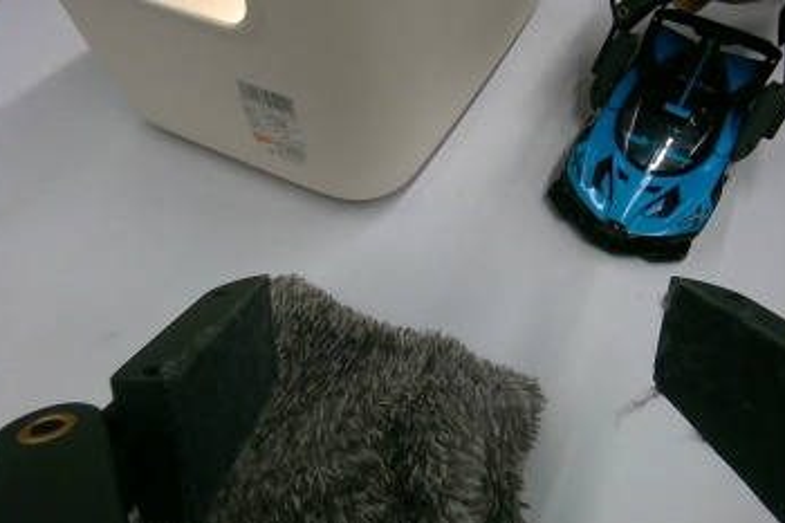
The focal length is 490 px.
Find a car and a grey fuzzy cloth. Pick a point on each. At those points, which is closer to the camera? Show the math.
Car: at (635, 187), depth ≈ 21.5 cm
Grey fuzzy cloth: at (393, 438), depth ≈ 14.3 cm
Depths: 14.3 < 21.5
Closer to the camera: grey fuzzy cloth
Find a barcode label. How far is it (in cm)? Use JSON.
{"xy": [254, 95], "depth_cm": 18.9}
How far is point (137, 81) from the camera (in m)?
0.224
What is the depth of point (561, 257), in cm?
21.9
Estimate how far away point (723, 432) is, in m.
0.084
